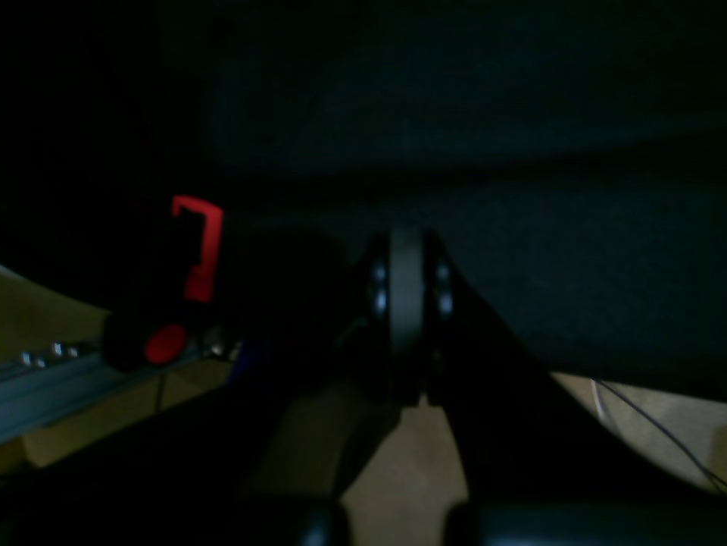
<question>i need the depth for the red clamp at (209, 251)
Give it in millimeters. Just the number.</question>
<answer>230</answer>
<question>In this photo, does the surface at (706, 86) lie less than 60 millimetres from the point the shot was taken from?</question>
<answer>no</answer>
<question>How far is the red clamp at (209, 251) away from the aluminium rail at (1, 387) in millimeters? Just the number.</question>
<answer>414</answer>
<question>depth from camera for the surface at (637, 287)
Give it in millimeters. Just the number.</question>
<answer>125</answer>
<question>what's the real distance the surface at (700, 429) to the surface at (332, 239)
Give it in millimeters. Just the number.</question>
<answer>909</answer>
<question>What's the camera's distance to the aluminium rail at (1, 387) in millimeters? Just the number.</question>
<answer>474</answer>
